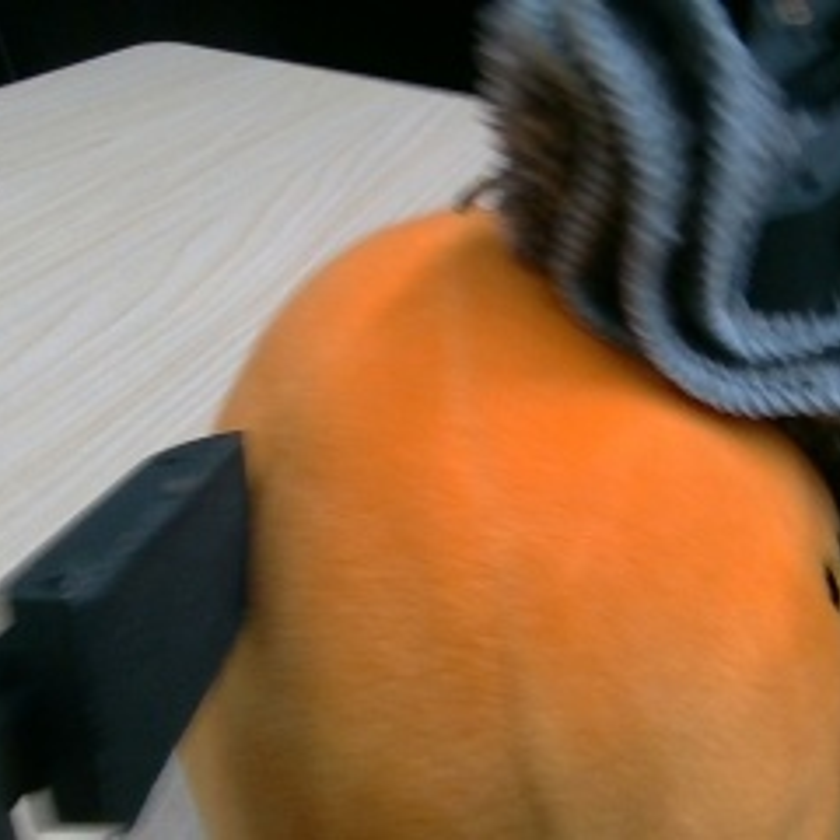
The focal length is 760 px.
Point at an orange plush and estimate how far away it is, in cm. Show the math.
Pixel: (547, 656)
Opposite edges: (257, 525), (838, 525)
Span in pixels = 838 - 257 = 581 px
Physical span ≈ 6.6 cm
Depth = focal length × physical span / span in pixels = 760 × 6.6 / 581 = 8.6 cm
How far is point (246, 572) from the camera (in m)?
0.088
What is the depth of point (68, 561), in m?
0.064
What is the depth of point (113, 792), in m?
0.064
